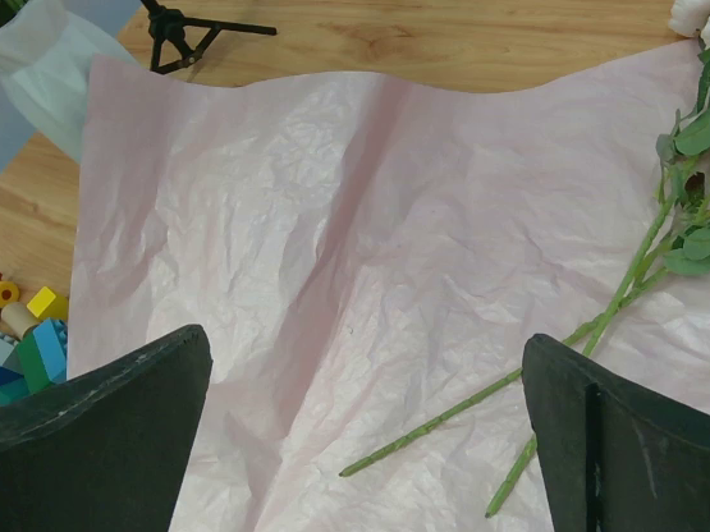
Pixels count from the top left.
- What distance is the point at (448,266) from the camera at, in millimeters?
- ~400 mm
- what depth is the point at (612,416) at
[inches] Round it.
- ~3 in
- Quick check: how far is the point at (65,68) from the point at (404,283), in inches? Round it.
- ~10 in
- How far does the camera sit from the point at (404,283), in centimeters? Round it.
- ~40 cm
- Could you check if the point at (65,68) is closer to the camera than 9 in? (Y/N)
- N
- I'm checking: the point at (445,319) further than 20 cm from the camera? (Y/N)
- Y
